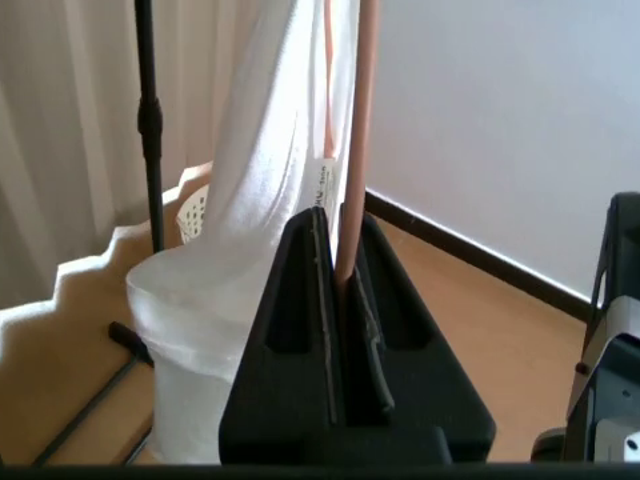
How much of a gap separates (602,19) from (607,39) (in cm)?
4.6

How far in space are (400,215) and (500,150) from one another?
427mm

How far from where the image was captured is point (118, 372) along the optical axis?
109.0 centimetres

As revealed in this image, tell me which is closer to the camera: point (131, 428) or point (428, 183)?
point (131, 428)

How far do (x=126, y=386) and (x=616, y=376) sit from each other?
3.478ft

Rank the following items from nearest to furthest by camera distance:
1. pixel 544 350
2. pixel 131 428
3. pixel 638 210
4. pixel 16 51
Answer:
pixel 638 210, pixel 16 51, pixel 131 428, pixel 544 350

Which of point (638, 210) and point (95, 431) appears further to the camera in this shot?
point (95, 431)

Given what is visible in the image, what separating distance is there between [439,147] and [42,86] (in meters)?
1.06

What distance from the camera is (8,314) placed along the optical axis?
3.491 ft

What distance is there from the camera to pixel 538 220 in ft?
4.38

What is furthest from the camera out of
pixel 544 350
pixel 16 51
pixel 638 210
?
pixel 544 350

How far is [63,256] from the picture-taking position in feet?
3.70

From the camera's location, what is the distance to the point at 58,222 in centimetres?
105.1

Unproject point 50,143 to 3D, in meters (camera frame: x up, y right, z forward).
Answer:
(0.214, -0.597, 0.908)

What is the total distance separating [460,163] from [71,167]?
108.9 cm

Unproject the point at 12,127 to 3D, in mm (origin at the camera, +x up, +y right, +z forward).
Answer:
(225, -613, 813)

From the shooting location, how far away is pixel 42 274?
109.4 cm

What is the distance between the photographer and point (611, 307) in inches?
16.90

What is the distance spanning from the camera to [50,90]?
0.84m

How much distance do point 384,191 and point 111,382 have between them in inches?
41.55

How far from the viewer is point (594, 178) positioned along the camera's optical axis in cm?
118.0

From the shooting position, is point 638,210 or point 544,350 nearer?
point 638,210

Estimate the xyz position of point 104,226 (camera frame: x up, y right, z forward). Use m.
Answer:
(0.041, -0.628, 1.211)
